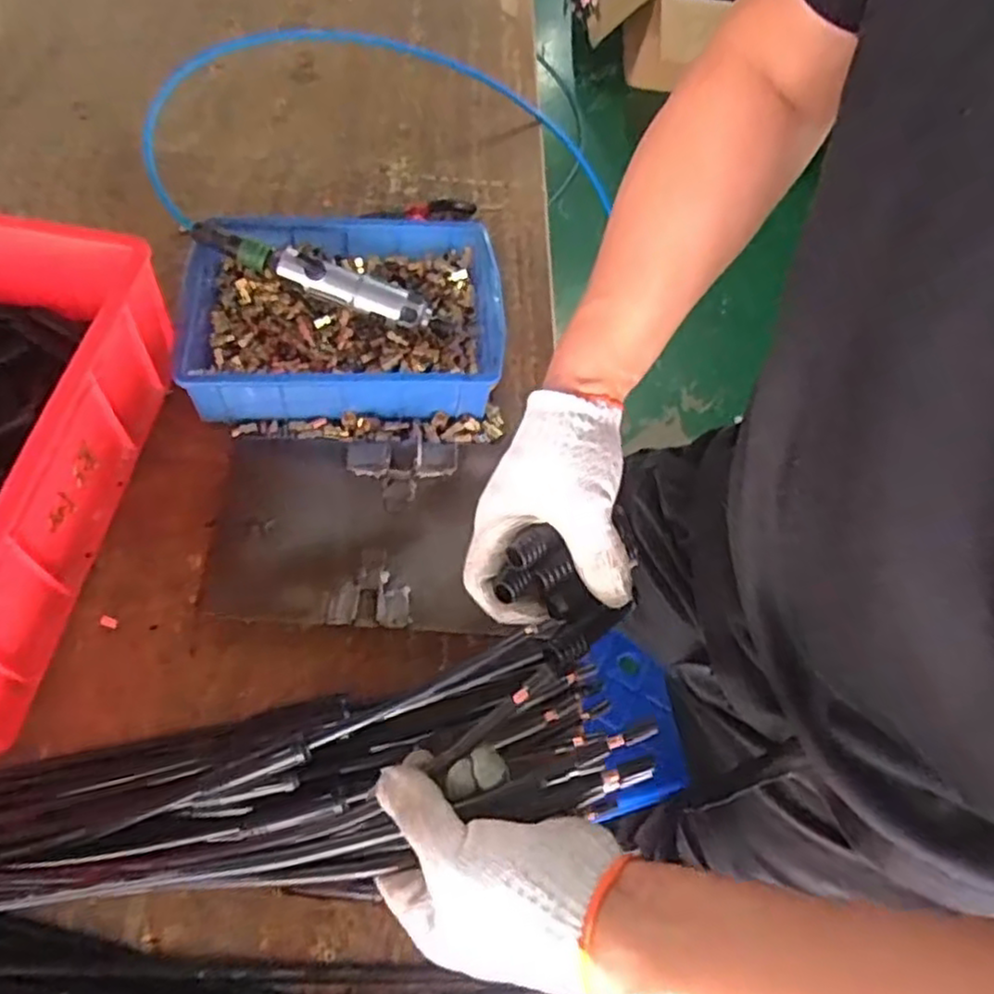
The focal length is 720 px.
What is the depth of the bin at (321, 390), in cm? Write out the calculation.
Edge pixels: (176, 323), (507, 323)
Real size ≈ 32.6 cm
Size in the image = 507 − 176 = 331 px
Distance = focal length × real size / size in the image = 720 × 32.6 / 331 = 70.9 cm
